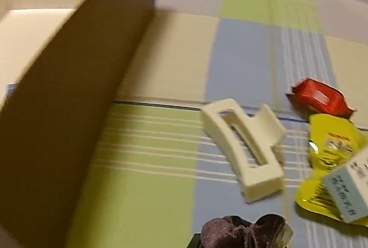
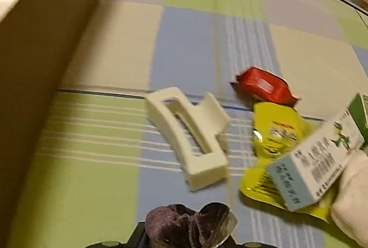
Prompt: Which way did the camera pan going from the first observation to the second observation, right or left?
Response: right

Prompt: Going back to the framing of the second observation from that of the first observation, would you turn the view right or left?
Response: right

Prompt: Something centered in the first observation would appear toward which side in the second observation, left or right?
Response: left

